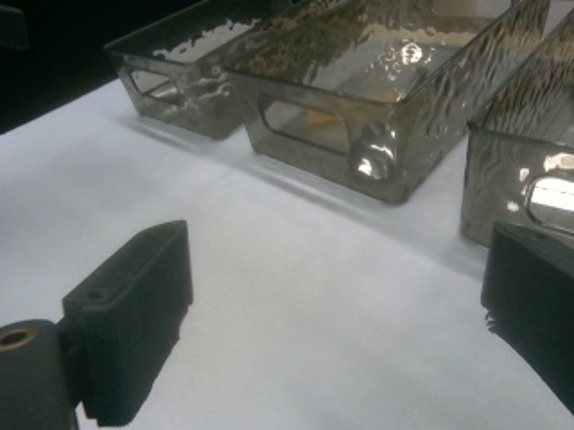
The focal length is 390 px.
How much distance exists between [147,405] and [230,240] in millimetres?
112

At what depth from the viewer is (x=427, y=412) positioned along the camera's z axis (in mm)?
165

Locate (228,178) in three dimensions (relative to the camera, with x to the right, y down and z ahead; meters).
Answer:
(-0.048, -0.030, 0.323)

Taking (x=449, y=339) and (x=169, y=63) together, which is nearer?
(x=449, y=339)

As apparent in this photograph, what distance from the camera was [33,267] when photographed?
0.29 metres

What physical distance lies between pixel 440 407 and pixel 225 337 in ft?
0.37

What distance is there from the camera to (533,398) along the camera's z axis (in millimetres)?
161

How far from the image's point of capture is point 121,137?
41.8cm

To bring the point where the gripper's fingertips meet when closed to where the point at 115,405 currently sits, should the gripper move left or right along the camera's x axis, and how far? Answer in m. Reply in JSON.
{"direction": "left", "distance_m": 0.041}

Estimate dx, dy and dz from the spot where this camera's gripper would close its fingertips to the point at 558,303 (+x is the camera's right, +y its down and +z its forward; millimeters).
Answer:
(38, 10, -41)

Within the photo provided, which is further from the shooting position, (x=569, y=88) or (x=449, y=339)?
(x=569, y=88)

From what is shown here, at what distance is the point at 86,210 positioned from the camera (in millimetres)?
331

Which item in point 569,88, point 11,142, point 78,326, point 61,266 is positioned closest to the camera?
point 78,326

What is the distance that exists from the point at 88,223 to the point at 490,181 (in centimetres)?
29.1

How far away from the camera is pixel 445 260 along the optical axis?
0.723ft

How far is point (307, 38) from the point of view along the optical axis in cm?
34.8

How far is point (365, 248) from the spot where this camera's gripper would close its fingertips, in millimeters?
133

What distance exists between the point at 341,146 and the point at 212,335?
14.4 cm

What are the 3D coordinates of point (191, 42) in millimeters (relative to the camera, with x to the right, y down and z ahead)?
(-116, -211, 477)

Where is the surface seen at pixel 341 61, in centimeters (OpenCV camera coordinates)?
(5.6, -15.5, 39.3)

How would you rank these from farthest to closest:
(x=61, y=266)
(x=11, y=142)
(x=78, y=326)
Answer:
1. (x=11, y=142)
2. (x=61, y=266)
3. (x=78, y=326)

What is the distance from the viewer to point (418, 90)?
0.707ft

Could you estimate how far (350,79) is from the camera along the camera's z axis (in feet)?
1.33

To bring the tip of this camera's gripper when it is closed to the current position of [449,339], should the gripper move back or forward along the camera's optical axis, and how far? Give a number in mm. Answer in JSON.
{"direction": "forward", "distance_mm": 75}

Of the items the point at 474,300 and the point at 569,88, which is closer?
the point at 474,300

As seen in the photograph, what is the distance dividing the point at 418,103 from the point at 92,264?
24.3cm

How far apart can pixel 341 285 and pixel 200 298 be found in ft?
0.28
